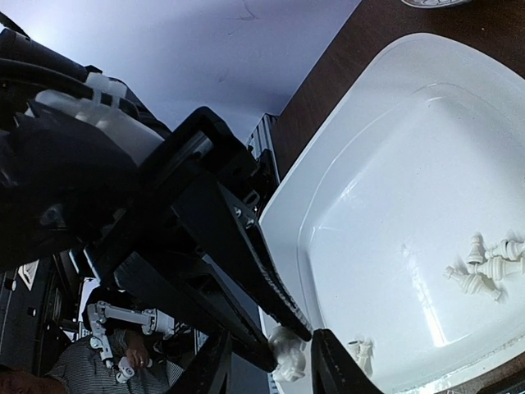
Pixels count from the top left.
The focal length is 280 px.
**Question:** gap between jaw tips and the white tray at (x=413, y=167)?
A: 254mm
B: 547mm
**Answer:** A

